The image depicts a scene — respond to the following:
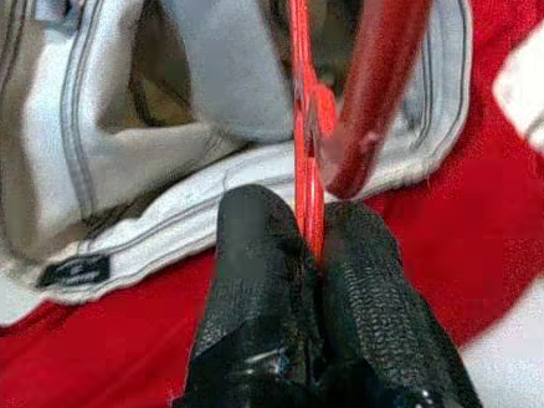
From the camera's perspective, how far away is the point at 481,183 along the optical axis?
0.228 meters

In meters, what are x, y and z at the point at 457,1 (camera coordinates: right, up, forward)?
(0.097, 0.106, 0.260)

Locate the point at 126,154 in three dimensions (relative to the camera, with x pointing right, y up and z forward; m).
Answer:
(-0.080, 0.027, 0.275)

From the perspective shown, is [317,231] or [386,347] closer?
[386,347]

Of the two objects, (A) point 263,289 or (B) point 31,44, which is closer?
(A) point 263,289

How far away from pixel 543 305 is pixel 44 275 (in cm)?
24.1

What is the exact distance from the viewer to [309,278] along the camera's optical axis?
0.231ft

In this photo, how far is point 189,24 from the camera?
10.78 inches

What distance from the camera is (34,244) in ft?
0.902

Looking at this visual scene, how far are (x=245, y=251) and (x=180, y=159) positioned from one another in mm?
229

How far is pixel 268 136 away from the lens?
297mm

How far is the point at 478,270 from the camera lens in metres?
0.211

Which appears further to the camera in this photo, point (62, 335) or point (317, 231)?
point (62, 335)

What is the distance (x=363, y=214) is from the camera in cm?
8.5

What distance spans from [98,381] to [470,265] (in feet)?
0.531

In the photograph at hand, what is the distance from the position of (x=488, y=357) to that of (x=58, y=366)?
0.180m

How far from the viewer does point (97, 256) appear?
263mm

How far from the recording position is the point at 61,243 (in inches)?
10.96

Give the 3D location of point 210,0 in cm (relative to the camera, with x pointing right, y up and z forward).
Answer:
(-3.3, 10.9, 26.6)

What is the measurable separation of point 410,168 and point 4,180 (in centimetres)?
20.7

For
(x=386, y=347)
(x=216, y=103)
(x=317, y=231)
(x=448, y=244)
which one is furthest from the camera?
(x=216, y=103)

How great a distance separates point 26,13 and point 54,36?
17mm

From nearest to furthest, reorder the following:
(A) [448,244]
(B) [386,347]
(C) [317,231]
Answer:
1. (B) [386,347]
2. (C) [317,231]
3. (A) [448,244]
